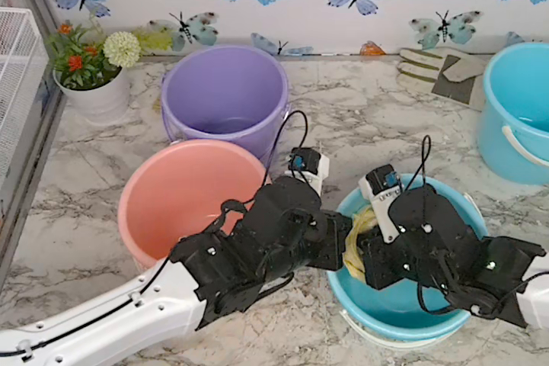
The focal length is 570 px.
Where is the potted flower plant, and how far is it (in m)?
(89, 71), 1.020 m
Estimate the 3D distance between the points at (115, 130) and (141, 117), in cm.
5.4
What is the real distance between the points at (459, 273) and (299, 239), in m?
0.176
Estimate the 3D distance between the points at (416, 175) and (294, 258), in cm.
18.3
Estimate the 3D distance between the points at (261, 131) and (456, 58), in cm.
52.8
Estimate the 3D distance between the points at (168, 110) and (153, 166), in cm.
10.9
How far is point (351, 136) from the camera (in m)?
1.110
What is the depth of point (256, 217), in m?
0.597
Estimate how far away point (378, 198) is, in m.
0.738
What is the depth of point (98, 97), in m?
1.062
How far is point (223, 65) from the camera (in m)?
0.988
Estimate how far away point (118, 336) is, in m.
0.486
